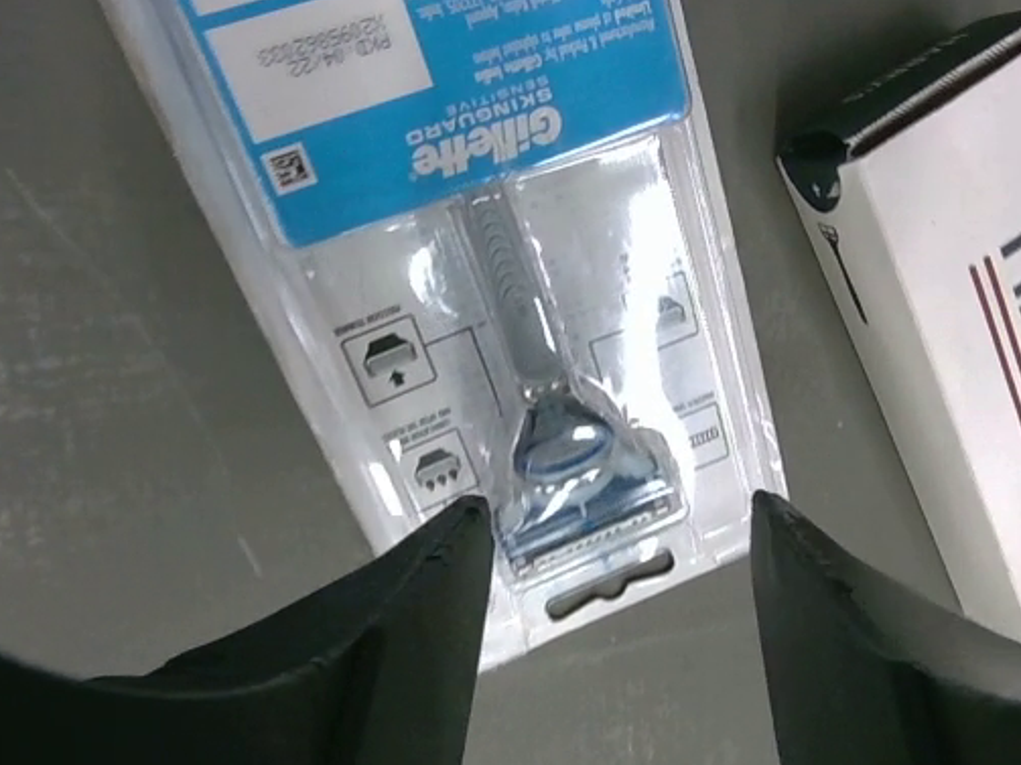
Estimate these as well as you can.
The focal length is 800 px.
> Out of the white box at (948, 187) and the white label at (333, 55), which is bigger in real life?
white box
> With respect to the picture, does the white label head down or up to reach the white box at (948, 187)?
down
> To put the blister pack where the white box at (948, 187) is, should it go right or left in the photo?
right
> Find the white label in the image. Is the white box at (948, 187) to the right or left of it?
right
